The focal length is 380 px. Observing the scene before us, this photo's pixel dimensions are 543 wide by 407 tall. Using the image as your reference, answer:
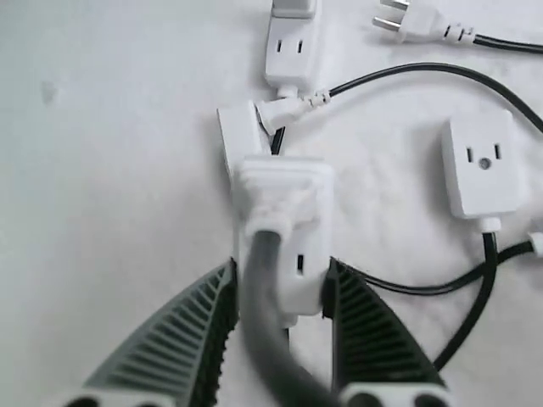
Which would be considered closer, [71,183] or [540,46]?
[540,46]

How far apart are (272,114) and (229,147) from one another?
0.028m

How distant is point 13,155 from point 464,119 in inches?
11.33

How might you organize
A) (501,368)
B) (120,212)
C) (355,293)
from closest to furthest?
(355,293)
(501,368)
(120,212)

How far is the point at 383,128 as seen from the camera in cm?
21.1

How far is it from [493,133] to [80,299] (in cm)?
25.5

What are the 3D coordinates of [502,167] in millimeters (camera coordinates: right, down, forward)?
(106, -17, 177)

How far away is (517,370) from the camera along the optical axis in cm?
18.7

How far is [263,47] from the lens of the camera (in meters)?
0.232

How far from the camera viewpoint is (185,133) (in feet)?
0.788

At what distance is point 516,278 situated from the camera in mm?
190

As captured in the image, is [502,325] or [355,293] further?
[502,325]

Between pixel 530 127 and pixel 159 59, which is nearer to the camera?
pixel 530 127

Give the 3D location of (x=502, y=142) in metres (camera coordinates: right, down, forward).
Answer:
(0.106, -0.028, 0.177)

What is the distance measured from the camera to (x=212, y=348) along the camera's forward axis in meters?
0.090

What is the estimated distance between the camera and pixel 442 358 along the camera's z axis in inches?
7.61

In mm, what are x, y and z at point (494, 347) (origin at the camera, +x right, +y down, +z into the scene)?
(110, 71, 190)

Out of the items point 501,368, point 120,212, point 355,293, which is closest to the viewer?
point 355,293

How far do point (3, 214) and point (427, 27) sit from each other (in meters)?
0.294

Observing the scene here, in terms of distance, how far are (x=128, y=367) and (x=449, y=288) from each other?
164 millimetres

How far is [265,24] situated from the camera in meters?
0.233

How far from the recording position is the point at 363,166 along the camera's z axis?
212mm

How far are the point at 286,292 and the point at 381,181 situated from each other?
112 mm
